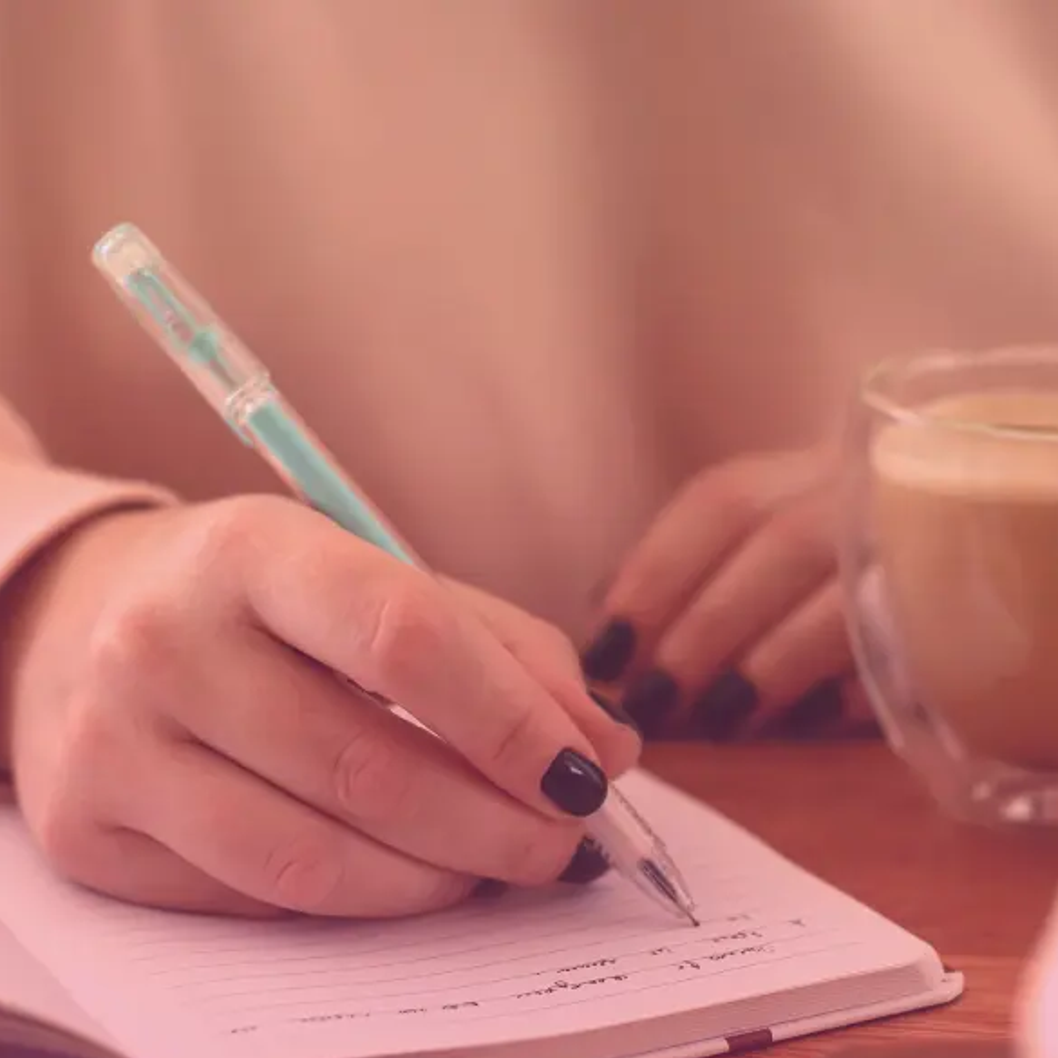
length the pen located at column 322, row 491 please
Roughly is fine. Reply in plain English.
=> The longest measurement of the pen located at column 322, row 491 is around 15 centimetres.
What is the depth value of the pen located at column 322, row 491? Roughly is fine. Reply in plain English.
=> From the lens, the pen located at column 322, row 491 is about 46 centimetres away.
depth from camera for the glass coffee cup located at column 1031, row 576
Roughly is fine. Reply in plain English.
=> The camera depth at the glass coffee cup located at column 1031, row 576 is 46 centimetres.
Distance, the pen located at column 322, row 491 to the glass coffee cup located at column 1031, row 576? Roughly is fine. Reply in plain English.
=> As the crow flies, the pen located at column 322, row 491 to the glass coffee cup located at column 1031, row 576 is 12 centimetres.
